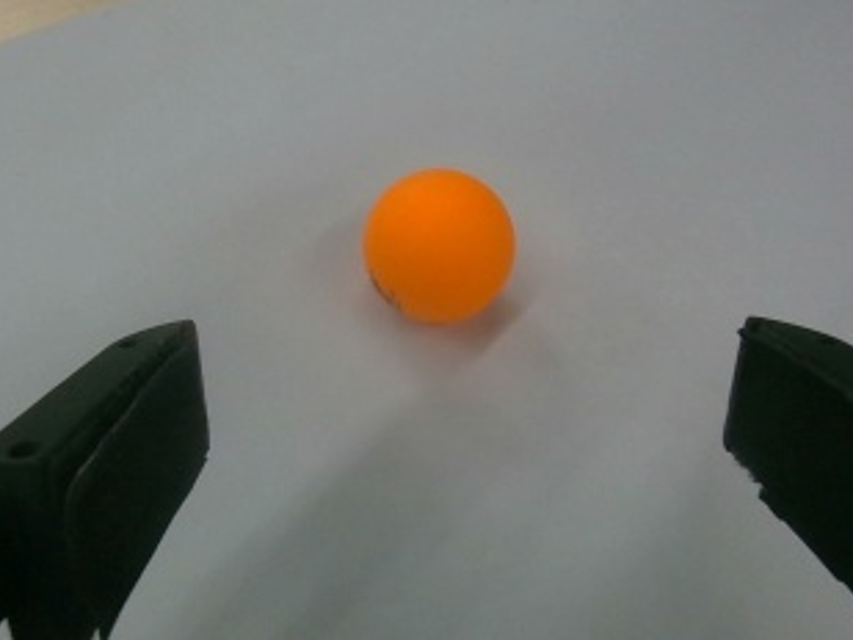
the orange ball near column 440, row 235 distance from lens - 14.3 centimetres
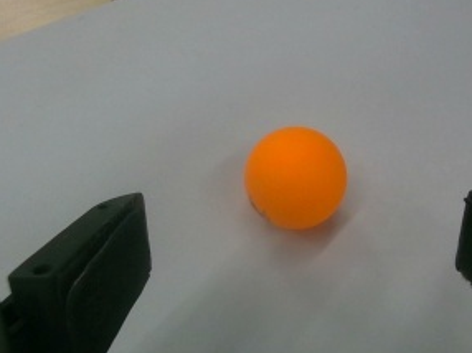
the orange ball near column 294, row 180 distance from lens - 12.6 centimetres
